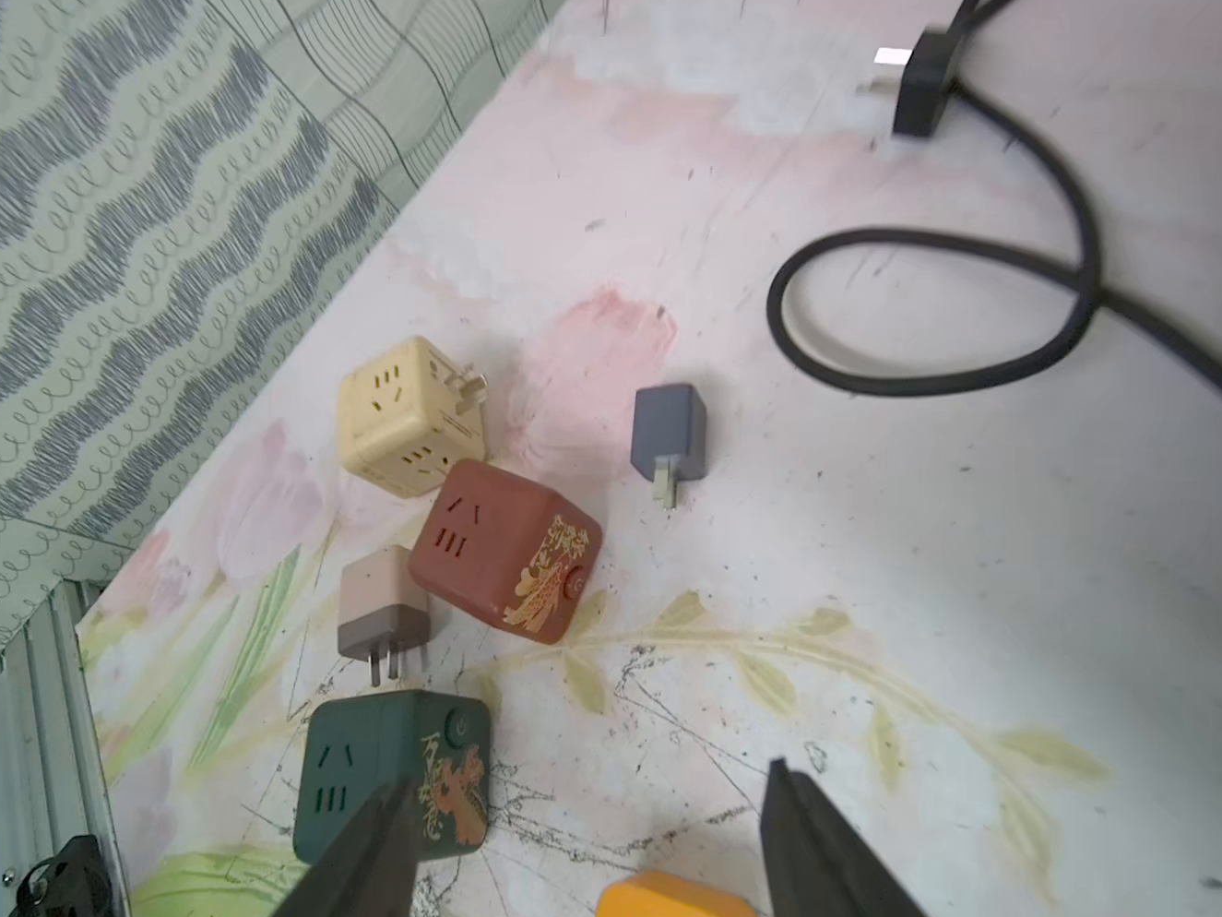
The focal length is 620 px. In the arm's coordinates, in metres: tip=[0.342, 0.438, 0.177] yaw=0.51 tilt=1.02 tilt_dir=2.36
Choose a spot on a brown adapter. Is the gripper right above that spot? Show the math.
Brown adapter: at (509, 543)
Spot straight below the gripper: (770, 815)
Offset right in the image ≈ -0.080 m
Offset up in the image ≈ 0.088 m
Image right, in the arm's axes = (cos(yaw), sin(yaw)) = (cos(0.51), sin(0.51)) = (0.873, 0.488)
Image up, in the arm's axes = (-sin(yaw), cos(yaw)) = (-0.488, 0.873)
Move = offset right × image right + offset up × image up = -0.080 × (0.873, 0.488) + 0.088 × (-0.488, 0.873) = (-0.113, 0.038) m
Goal = tip + move = (0.342, 0.438) + (-0.113, 0.038) = (0.229, 0.476) m
Distance to move = √((-0.113)² + 0.038²) = 0.119 m
Lined up (within 0.02 m)? 0.119 ≥ 0.02, so no
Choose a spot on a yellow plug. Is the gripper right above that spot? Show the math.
Yellow plug: at (410, 397)
Spot straight below the gripper: (770, 815)
Offset right in the image ≈ -0.142 m
Offset up in the image ≈ 0.170 m
Image right, in the arm's axes = (cos(yaw), sin(yaw)) = (cos(0.51), sin(0.51)) = (0.873, 0.488)
Image up, in the arm's axes = (-sin(yaw), cos(yaw)) = (-0.488, 0.873)
Move = offset right × image right + offset up × image up = -0.142 × (0.873, 0.488) + 0.170 × (-0.488, 0.873) = (-0.207, 0.079) m
Goal = tip + move = (0.342, 0.438) + (-0.207, 0.079) = (0.135, 0.517) m
Distance to move = √((-0.207)² + 0.079²) = 0.222 m
Lined up (within 0.02 m)? 0.222 ≥ 0.02, so no
